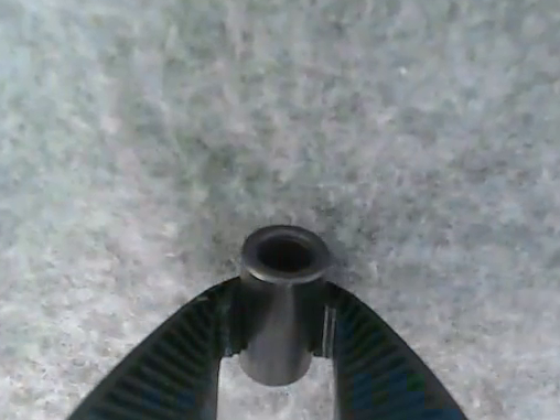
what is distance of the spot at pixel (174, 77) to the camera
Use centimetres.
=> Around 10.5 centimetres.
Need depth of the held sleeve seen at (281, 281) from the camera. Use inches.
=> It's about 3.9 inches away.
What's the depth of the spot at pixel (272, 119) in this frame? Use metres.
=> Close to 0.107 metres.
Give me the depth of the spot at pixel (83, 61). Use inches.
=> About 4.2 inches from the camera.
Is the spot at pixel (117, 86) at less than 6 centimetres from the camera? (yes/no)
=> no
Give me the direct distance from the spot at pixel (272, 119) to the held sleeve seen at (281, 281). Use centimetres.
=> Roughly 3.5 centimetres.
